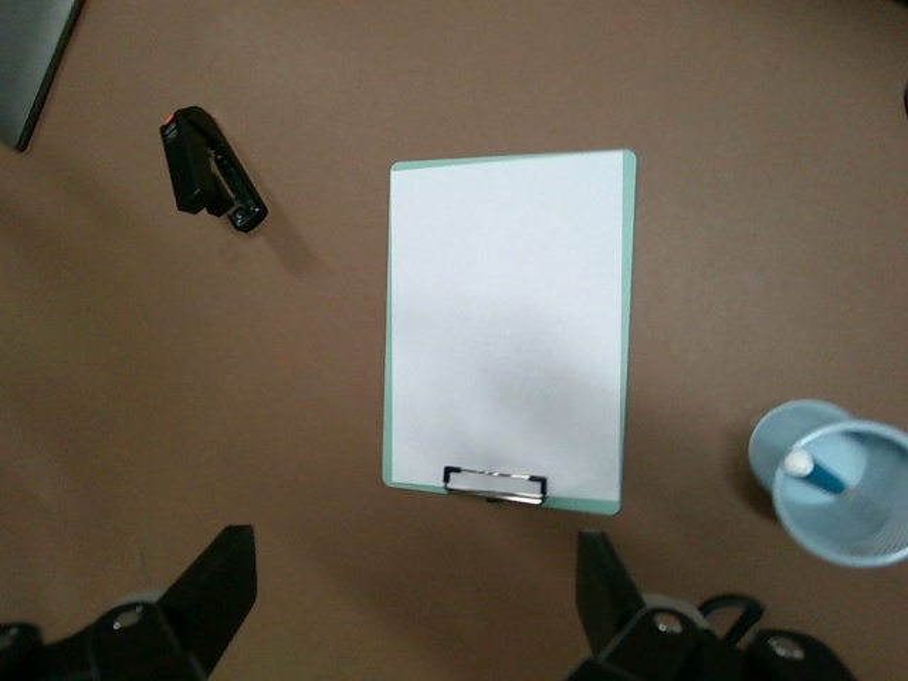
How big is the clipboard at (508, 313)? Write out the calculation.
Physical size ≈ 30.4 cm
Edge pixels: (503, 497), (513, 156)
Size in the image = sqrt((513 - 503)^2 + (497 - 156)^2) = 341 px
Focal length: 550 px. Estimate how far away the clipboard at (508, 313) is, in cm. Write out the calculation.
Depth = focal length * physical size / size in the image = 550 * 30.4 / 341 = 49.0 cm
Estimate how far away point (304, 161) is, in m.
0.55
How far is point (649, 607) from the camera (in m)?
0.11
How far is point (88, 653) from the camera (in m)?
0.10
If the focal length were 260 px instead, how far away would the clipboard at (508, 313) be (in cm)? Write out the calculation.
Depth = focal length * physical size / size in the image = 260 * 30.4 / 341 = 23.2 cm
